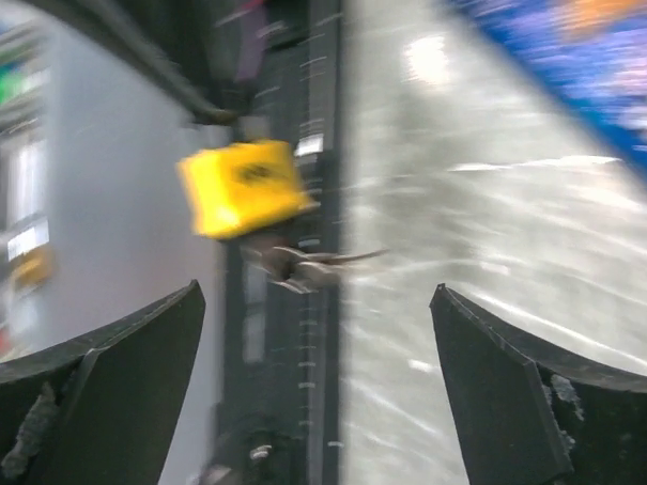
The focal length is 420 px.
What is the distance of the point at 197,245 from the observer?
491mm

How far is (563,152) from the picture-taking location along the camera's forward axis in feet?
1.072

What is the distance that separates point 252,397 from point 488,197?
0.308 m

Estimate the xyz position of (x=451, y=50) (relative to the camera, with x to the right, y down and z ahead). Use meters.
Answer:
(0.115, -0.171, 0.372)

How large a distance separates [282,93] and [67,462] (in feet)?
1.397

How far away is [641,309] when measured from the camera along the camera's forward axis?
0.297m

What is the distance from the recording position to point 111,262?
0.561 m

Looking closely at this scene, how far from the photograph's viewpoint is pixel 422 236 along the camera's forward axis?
374mm

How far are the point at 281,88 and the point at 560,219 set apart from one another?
0.994 feet

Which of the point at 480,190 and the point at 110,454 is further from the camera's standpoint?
the point at 480,190

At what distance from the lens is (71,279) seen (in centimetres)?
60.2

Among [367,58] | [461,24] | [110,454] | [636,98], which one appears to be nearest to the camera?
[110,454]

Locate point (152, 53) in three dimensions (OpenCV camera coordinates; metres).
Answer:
(-0.067, -0.074, 0.165)

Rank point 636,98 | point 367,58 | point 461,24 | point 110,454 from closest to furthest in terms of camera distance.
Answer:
point 110,454, point 636,98, point 461,24, point 367,58

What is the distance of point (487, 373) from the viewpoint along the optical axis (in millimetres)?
98

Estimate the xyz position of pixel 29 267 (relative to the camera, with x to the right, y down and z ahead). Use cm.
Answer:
(-43.8, 3.7, 62.7)

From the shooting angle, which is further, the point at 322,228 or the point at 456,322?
the point at 322,228

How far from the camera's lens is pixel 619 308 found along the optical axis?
11.93 inches

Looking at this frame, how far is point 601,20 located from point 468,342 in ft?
0.986

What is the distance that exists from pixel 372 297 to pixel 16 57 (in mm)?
724

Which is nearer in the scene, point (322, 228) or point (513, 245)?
point (513, 245)

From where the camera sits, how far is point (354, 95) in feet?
1.361

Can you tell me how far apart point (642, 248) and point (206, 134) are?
0.438m
